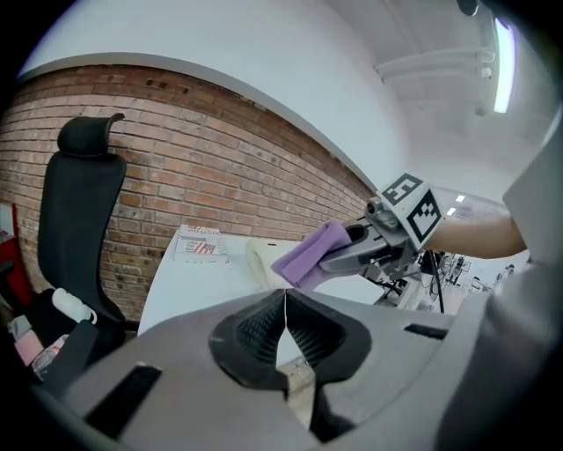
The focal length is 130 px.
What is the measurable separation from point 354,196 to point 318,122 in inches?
33.99

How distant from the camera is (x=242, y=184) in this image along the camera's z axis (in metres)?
0.641

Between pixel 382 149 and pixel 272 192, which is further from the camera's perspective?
pixel 382 149

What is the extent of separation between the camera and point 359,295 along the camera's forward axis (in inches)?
16.38

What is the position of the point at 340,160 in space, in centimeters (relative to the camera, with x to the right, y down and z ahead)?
(44.9, -49.3, 92.0)

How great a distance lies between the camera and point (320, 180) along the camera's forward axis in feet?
3.015

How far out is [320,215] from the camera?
1020mm

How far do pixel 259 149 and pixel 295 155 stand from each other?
229mm

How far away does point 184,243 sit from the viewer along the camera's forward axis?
36.3cm

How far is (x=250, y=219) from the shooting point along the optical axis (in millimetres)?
718

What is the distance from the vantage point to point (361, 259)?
168 millimetres

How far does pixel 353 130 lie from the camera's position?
0.781m

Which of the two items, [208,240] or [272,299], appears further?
[208,240]

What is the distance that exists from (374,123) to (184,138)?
1486 mm

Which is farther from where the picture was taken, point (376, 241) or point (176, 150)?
point (176, 150)

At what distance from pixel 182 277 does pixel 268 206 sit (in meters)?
0.567

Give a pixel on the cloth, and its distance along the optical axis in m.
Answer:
(309, 255), 0.182 m

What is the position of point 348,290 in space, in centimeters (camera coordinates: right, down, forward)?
(25.0, 24.7, 44.2)
